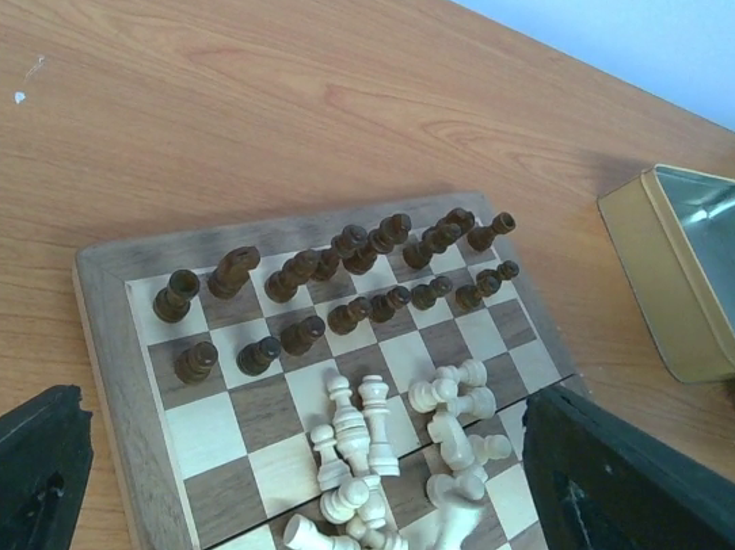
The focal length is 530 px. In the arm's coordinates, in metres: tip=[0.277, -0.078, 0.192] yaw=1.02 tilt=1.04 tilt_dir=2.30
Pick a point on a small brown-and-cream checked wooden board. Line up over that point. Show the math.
Small brown-and-cream checked wooden board: pixel (216, 463)
Where the gripper would land: (144, 491)
Gap right in the image ~ 0.029 m
Gap up in the image ~ 0.012 m
Image right, in the arm's axes = (cos(yaw), sin(yaw)) = (cos(1.02), sin(1.02)) = (0.523, 0.852)
Image up, in the arm's axes = (-sin(yaw), cos(yaw)) = (-0.852, 0.523)
Move = gap right * image right + gap up * image up = 0.029 * (0.523, 0.852) + 0.012 * (-0.852, 0.523) = (0.005, 0.031) m
New position = tip + move = (0.277, -0.078) + (0.005, 0.031) = (0.282, -0.047) m
Length of the move = sqrt(0.005**2 + 0.031**2) = 0.031 m
Lined up already (within 0.02 m)? 0.031 >= 0.02, so no
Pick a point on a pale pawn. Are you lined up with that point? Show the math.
Pale pawn: pixel (339, 504)
Where the gripper would land: (144, 491)
Gap right in the image ~ 0.082 m
Gap up in the image ~ -0.004 m
Image right, in the arm's axes = (cos(yaw), sin(yaw)) = (cos(1.02), sin(1.02)) = (0.523, 0.852)
Image up, in the arm's axes = (-sin(yaw), cos(yaw)) = (-0.852, 0.523)
Move = gap right * image right + gap up * image up = 0.082 * (0.523, 0.852) + (-0.004) * (-0.852, 0.523) = (0.046, 0.068) m
New position = tip + move = (0.277, -0.078) + (0.046, 0.068) = (0.323, -0.010) m
Length of the move = sqrt(0.046**2 + 0.068**2) = 0.082 m
Lined up (within 0.02 m)? 0.082 >= 0.02, so no
